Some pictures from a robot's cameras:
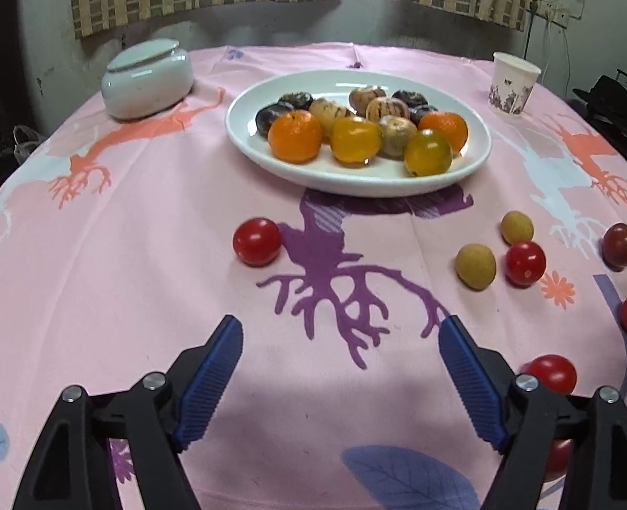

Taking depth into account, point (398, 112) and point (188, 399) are 11 in apart.
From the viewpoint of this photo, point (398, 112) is 10 in away.
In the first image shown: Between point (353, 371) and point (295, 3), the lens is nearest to point (353, 371).
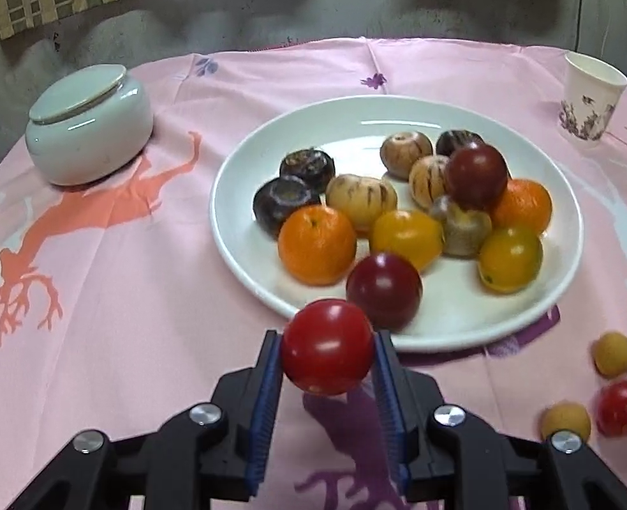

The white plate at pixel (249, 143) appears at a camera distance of 12 in.
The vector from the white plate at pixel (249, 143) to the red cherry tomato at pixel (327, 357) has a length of 9 in.
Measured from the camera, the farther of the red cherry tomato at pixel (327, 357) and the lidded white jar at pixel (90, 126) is the lidded white jar.
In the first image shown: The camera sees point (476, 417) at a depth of 3 in.
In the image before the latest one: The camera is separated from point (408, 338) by 6 in.
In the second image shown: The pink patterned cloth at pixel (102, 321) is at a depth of 9 in.
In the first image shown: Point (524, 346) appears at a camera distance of 6 in.
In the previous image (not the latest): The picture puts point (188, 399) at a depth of 3 in.
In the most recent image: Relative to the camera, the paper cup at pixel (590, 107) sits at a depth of 11 in.
